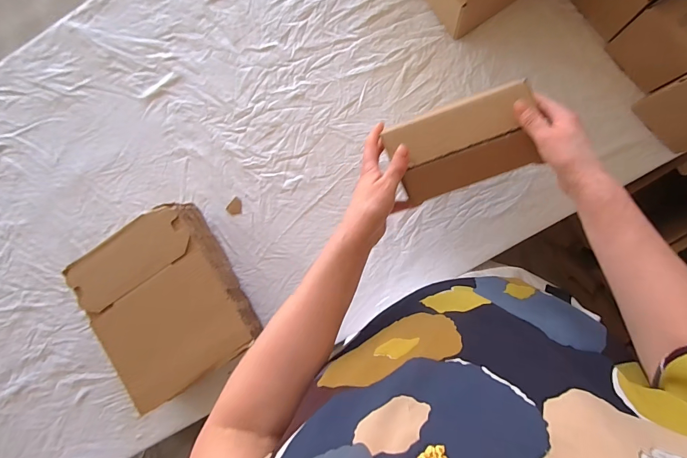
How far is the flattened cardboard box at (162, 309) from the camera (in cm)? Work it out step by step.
Edge pixels: (125, 226), (206, 375)
True size ≈ 30.7 cm
Size in the image = √((206 − 125)² + (375 − 226)²) = 170 px
Focal length ≈ 360 px
Distance from the camera = focal length × true size ÷ size in the image = 360 × 30.7 ÷ 170 = 65.0 cm
